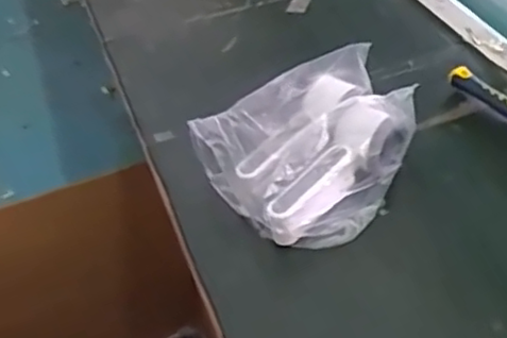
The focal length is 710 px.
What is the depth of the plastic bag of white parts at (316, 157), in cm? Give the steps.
Edges: (214, 189), (416, 84)
True size ≈ 21.5 cm
Size in pixels = √((416 - 214)² + (189 - 84)²) = 228 px
Distance = focal length × true size / size in pixels = 710 × 21.5 / 228 = 67.0 cm
